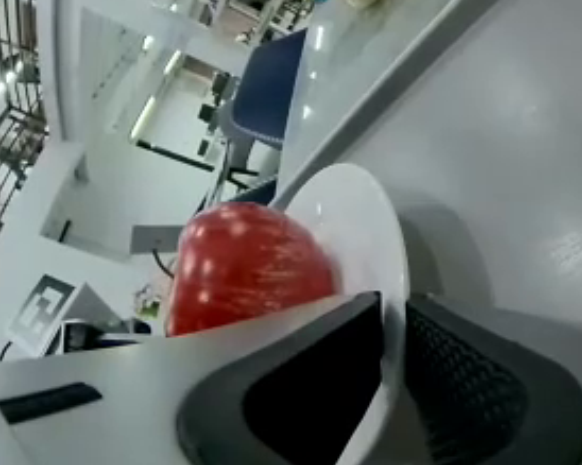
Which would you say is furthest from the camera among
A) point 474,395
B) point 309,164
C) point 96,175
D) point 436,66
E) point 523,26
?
point 96,175

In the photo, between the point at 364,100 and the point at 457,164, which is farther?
the point at 364,100

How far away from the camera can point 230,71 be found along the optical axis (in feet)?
9.17

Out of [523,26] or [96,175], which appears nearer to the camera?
[523,26]

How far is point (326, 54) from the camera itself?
0.44 meters

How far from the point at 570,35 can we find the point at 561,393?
0.13 meters

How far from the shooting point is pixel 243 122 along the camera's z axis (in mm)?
663

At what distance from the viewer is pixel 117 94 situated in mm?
4829

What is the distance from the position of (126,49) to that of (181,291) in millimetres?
5338

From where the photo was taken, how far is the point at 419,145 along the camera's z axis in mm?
169

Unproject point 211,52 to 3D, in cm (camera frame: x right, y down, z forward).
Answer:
(-80.7, -156.8, 268.8)

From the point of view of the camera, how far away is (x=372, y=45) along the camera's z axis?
11.53 inches

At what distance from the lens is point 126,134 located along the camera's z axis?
5.06 m

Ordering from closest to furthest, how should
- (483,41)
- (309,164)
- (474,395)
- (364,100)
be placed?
(474,395), (483,41), (364,100), (309,164)

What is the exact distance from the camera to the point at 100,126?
15.479 feet

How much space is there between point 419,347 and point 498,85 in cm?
12.0

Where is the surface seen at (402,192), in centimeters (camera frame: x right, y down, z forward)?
(6.3, -2.2, 17.7)

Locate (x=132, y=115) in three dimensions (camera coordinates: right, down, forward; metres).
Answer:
(-2.644, -1.722, 5.029)

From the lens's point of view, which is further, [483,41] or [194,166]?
[194,166]

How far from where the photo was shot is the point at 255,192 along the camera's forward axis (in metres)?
0.58

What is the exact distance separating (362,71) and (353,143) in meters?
0.12

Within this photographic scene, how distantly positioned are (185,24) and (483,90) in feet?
10.36

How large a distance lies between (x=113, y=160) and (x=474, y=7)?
5717mm
